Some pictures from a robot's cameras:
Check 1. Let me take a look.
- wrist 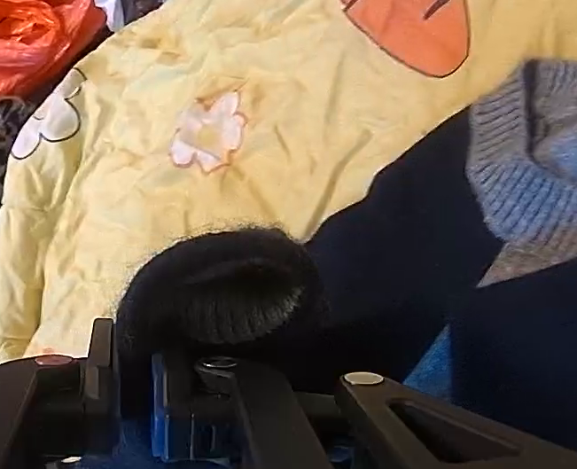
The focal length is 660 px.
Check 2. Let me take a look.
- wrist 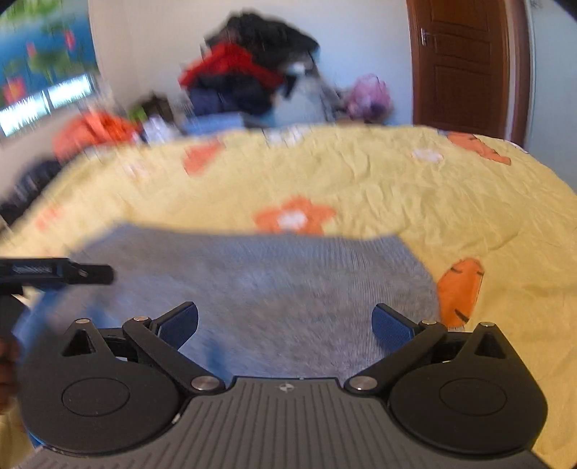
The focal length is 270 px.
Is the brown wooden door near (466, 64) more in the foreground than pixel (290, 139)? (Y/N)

N

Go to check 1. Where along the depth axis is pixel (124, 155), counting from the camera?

52.3 centimeters

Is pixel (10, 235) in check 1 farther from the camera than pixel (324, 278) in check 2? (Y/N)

Y

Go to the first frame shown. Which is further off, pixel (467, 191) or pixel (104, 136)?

pixel (104, 136)

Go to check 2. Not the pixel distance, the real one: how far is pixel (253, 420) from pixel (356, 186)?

34.5 centimeters

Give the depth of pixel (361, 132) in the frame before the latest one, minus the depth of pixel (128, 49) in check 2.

-160.8 centimeters

